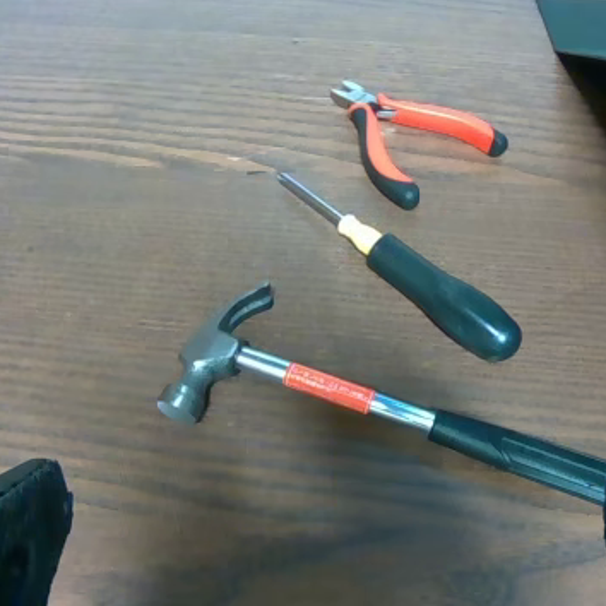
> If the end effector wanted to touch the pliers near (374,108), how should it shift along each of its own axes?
right: 1.9 cm, up: 3.0 cm, forward: 26.7 cm
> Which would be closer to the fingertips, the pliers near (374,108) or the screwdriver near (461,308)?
the screwdriver
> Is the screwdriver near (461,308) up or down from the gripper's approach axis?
down
